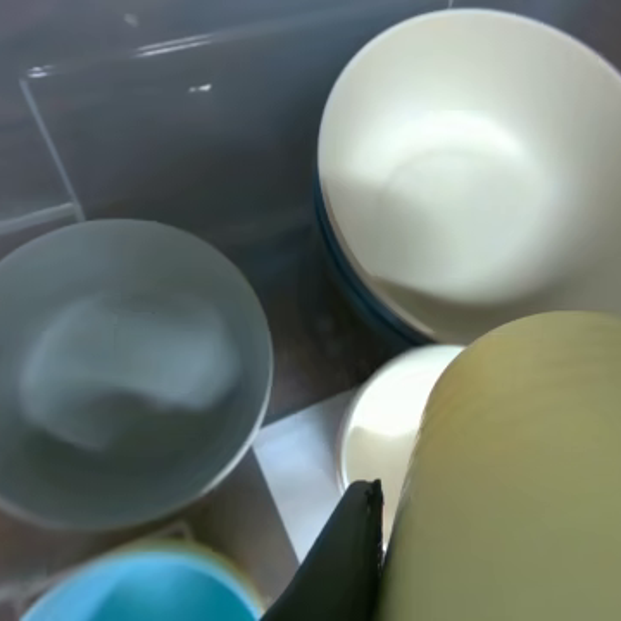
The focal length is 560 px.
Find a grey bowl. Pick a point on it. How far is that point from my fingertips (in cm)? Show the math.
Where the fingertips would meet: at (375, 509), depth ≈ 9.5 cm
Grey bowl: at (107, 359), depth ≈ 25.7 cm
Ahead = object depth - fingertip depth = 25.7 - 9.5 = 16.2 cm
Right of the fingertips ≈ -12.5 cm
Down from the fingertips ≈ -1.2 cm
Total distance = √(ahead² + right² + down²) = √(16.2² + (-12.5)² + (-1.2)²) = 20.5 cm
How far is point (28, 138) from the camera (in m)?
0.298
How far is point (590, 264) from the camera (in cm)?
28.0
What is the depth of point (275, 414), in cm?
28.3
